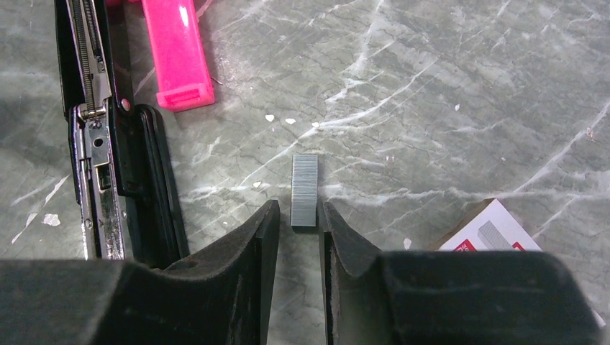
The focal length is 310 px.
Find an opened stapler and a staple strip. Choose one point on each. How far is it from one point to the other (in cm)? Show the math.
Opened stapler: at (108, 165), depth: about 13.2 cm
Staple strip: at (304, 188), depth: about 15.3 cm
Difference in the image plane: about 8.4 cm
Depth difference = 15.3 - 13.2 = 2.1 cm
Distance = sqrt(difference in the image plane^2 + depth difference^2) = sqrt(8.4^2 + 2.1^2) = 8.7 cm
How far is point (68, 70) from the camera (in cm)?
14.1
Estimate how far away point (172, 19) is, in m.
0.157
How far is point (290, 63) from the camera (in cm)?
16.8
